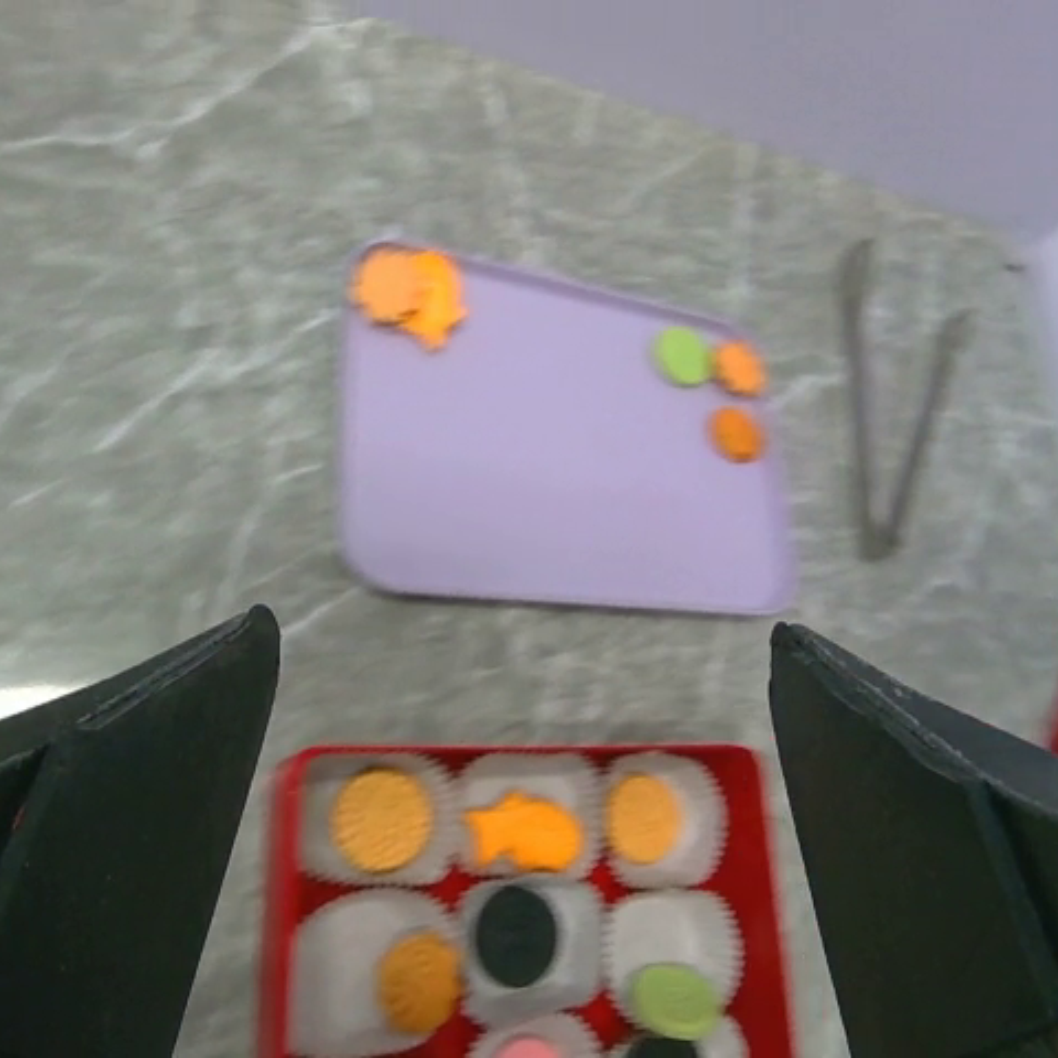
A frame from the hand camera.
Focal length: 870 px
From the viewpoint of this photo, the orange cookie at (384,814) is 413 millimetres away.
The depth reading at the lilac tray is 526 millimetres.
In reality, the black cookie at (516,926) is 42 millimetres wide.
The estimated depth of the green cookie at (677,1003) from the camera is 436 millimetres.
